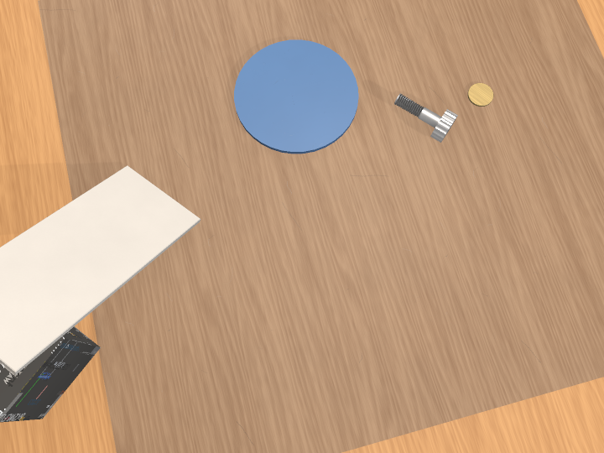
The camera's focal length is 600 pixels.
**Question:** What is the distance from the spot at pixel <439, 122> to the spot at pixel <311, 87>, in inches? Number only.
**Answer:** 4.1

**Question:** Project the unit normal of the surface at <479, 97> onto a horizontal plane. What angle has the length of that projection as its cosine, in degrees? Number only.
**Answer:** 90

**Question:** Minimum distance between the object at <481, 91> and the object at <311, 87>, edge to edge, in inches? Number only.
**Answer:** 3.5

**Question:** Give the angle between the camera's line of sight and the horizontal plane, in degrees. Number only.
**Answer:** 74

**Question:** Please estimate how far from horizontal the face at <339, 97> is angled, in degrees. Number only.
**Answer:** 0

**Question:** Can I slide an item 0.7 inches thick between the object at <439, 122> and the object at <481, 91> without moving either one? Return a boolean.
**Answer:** True

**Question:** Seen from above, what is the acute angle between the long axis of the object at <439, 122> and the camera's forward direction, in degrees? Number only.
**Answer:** 57

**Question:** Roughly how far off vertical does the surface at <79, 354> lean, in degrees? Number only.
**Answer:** 0

